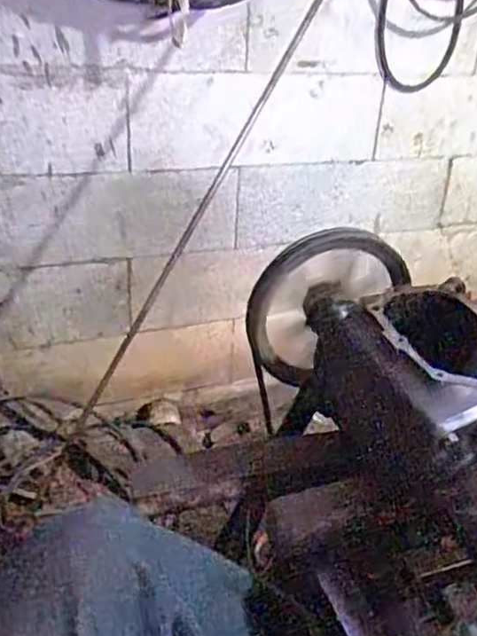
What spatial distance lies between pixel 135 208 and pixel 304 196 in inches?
15.82

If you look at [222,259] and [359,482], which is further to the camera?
[222,259]

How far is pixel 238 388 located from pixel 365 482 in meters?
1.099

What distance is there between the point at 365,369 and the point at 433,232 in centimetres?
116.1

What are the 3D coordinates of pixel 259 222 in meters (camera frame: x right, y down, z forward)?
(0.055, -0.222, 1.605)

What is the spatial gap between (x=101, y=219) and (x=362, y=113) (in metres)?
0.627

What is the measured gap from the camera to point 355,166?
160.0 centimetres

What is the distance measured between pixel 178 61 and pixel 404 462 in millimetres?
958

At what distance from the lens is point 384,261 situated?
2.818 ft

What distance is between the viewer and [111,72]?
4.394 feet

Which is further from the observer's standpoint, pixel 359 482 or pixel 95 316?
pixel 95 316

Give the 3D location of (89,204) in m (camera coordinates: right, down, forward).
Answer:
(-0.304, -0.232, 1.451)

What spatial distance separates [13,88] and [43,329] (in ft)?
1.724

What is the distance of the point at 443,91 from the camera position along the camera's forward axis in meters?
1.574

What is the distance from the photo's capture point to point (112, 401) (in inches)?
70.44

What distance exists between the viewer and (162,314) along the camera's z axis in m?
1.661

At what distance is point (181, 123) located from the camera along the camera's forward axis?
1414 millimetres

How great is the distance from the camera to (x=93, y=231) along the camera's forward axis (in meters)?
1.480

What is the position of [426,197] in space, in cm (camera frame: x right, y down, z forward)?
(49.7, -31.1, 172.8)

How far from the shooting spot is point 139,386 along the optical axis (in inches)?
69.75
